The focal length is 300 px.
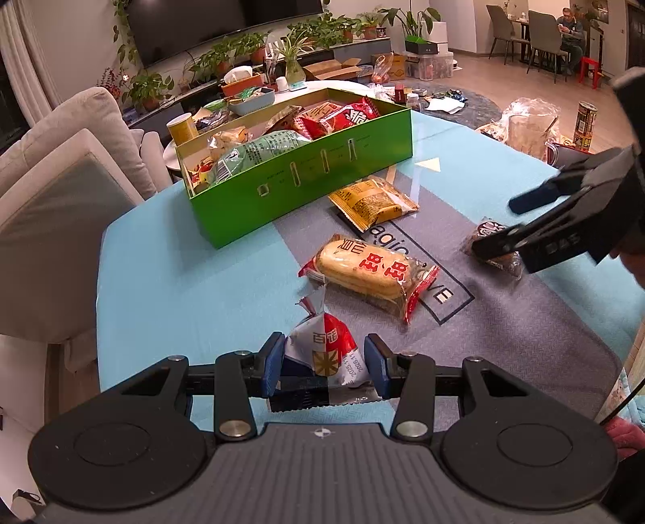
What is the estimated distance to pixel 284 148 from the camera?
0.304 metres

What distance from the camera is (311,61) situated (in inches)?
83.82

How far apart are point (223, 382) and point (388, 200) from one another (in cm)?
25.8

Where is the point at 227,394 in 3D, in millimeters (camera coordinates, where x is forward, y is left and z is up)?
(74, 26, -33)

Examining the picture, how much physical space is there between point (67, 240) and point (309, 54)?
2452 millimetres

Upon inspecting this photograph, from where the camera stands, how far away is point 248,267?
286 millimetres

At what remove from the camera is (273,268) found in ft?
0.919

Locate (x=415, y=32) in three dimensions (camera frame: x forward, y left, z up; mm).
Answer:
(2229, -934, 2389)

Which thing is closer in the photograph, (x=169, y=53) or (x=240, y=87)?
(x=240, y=87)

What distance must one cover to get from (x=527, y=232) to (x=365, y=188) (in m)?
0.184

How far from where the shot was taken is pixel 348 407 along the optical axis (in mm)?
181

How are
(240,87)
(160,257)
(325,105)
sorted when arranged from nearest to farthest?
(160,257)
(325,105)
(240,87)

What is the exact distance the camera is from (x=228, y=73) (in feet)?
3.531

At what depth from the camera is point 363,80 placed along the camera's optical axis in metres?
2.260

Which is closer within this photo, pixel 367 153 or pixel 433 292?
pixel 433 292

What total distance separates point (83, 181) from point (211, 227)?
277 millimetres

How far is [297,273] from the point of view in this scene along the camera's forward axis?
0.827ft
